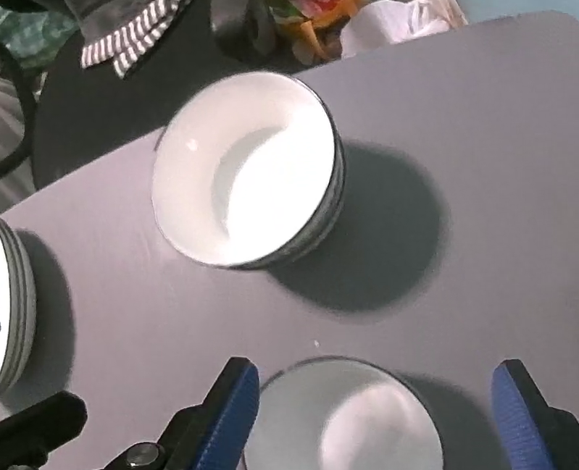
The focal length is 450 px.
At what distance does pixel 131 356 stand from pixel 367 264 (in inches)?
7.69

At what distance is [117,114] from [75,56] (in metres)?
0.211

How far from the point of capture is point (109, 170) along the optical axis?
14.33 inches

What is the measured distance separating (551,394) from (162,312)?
10.85 inches

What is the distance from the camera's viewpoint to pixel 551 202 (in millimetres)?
251

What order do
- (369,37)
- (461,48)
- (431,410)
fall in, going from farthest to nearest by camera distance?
1. (369,37)
2. (461,48)
3. (431,410)

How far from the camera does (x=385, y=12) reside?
65.2 centimetres

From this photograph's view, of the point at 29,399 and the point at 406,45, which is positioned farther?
the point at 29,399

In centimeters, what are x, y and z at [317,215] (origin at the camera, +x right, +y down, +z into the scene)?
(1.4, -1.0, 22.3)

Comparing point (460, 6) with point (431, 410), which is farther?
point (460, 6)

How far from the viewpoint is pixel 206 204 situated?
289mm

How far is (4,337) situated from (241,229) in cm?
22.3

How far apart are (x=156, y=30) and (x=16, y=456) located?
698 mm

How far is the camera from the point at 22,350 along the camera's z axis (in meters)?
0.324

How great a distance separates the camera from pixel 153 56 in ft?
2.184

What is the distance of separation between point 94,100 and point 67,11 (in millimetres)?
211

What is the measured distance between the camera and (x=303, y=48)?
2.868 ft

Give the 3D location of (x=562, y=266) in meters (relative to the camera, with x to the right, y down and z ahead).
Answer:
(0.170, 0.018, 0.242)

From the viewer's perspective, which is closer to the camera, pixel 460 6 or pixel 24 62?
pixel 460 6

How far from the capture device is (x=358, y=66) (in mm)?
310

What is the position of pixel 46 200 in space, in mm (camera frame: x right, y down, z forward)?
(-238, -35, 385)

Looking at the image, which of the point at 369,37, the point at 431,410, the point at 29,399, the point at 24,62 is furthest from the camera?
the point at 24,62

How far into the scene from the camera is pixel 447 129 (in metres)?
0.281
